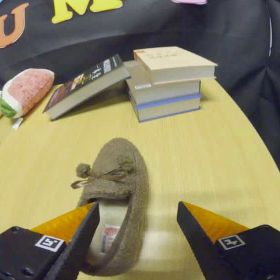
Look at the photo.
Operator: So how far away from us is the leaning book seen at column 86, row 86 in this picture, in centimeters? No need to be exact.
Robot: The depth is 36 cm.
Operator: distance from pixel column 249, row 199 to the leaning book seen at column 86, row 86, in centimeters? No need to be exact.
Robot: ~43 cm
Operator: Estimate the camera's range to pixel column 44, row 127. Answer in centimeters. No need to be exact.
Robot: Somewhere near 39 cm.
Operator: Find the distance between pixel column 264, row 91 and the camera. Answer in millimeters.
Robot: It's about 589 mm away.
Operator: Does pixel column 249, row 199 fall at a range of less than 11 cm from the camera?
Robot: No
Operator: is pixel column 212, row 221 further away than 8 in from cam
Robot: No
